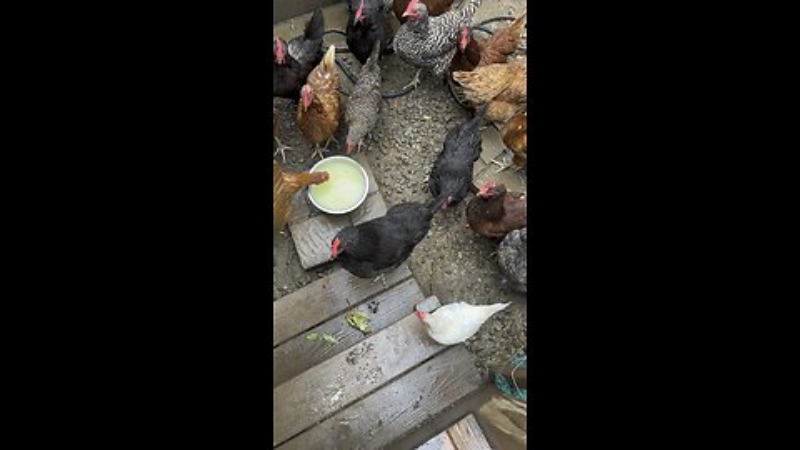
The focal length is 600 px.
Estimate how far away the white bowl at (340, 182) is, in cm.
299.2
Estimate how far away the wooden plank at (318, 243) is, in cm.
285.9
